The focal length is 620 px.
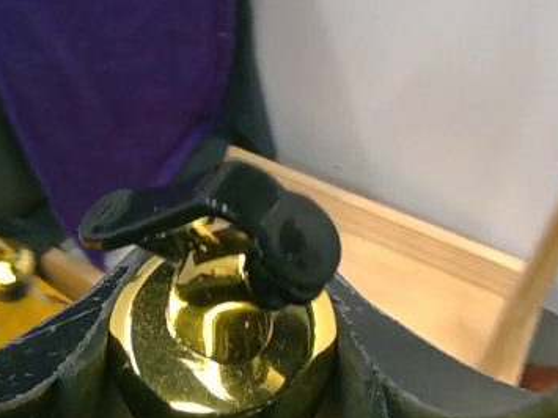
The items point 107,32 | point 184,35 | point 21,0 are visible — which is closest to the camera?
point 21,0

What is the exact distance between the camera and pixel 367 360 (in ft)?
0.276

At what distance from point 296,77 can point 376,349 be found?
0.612 m

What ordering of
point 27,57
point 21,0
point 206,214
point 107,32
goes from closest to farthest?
point 206,214
point 21,0
point 27,57
point 107,32

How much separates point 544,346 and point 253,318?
0.593 m

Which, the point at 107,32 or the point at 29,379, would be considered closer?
the point at 29,379

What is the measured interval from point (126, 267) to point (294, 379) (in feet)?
0.146

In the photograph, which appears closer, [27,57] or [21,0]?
[21,0]

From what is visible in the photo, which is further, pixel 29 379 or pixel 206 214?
pixel 206 214

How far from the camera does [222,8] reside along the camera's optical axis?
23.43 inches

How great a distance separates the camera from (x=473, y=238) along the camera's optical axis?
0.662m

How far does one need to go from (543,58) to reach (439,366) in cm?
47.2

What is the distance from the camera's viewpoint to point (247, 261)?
0.322ft

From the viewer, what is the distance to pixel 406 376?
0.078 metres

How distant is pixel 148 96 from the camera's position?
1.921ft

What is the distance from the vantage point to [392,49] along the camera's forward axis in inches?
22.68

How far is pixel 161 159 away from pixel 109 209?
57.0 centimetres

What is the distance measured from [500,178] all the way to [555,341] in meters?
0.175

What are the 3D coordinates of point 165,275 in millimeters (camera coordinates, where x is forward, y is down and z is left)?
(112, 12, 21)

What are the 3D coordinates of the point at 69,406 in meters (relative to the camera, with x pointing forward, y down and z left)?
(0.069, 0.022, 0.024)

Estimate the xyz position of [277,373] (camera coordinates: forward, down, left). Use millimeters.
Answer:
(101, 27, 0)

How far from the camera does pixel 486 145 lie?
1.898 feet

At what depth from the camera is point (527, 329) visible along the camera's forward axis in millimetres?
472
